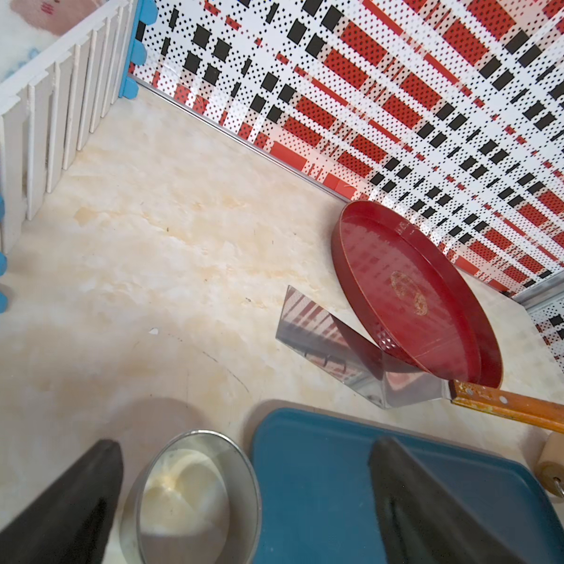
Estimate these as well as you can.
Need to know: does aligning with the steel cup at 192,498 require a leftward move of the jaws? Yes
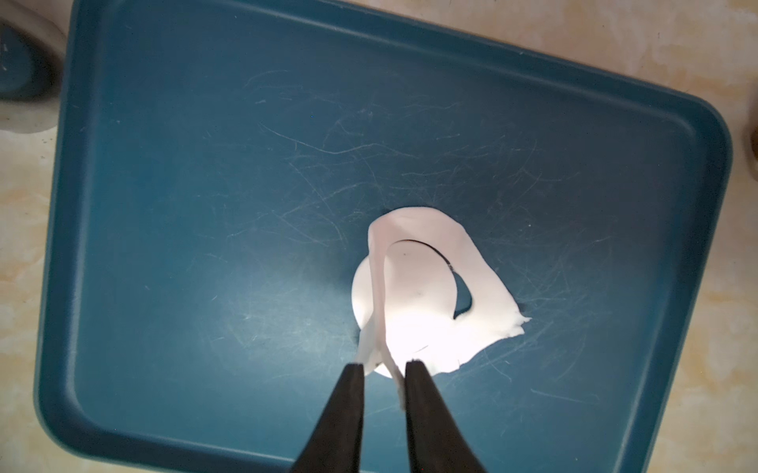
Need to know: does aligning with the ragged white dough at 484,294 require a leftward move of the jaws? No
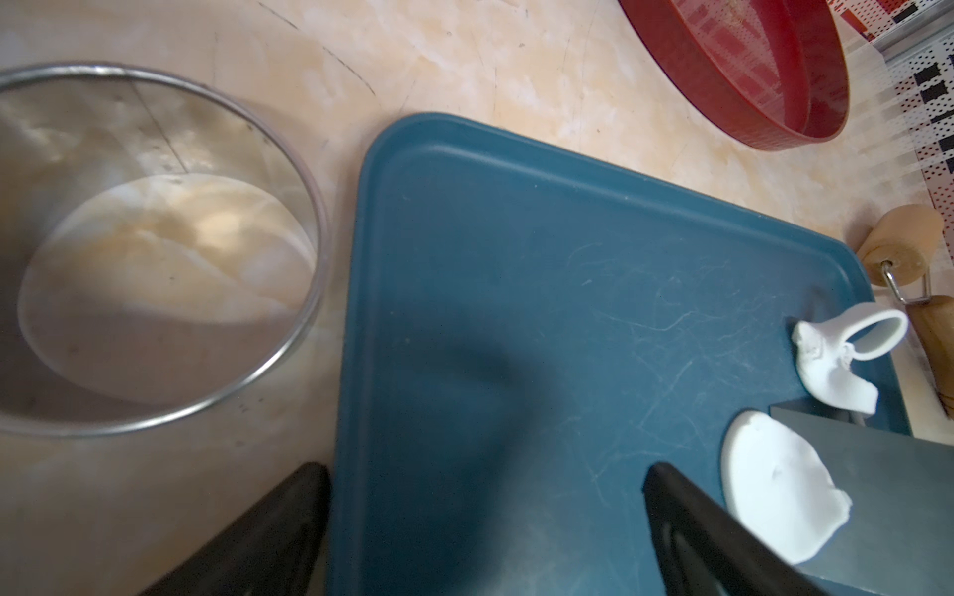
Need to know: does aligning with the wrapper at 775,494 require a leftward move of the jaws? No
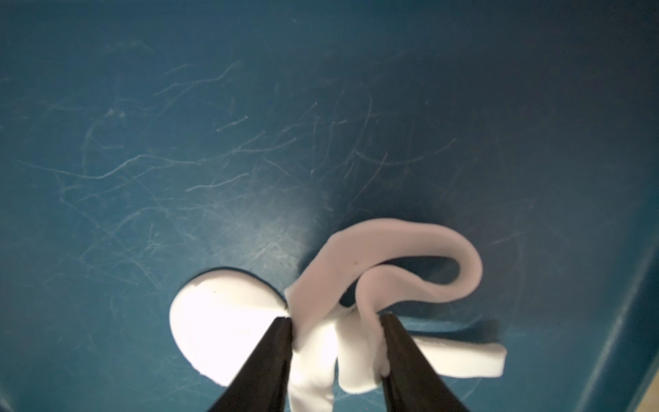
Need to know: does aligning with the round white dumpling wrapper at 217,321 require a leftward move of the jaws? Yes
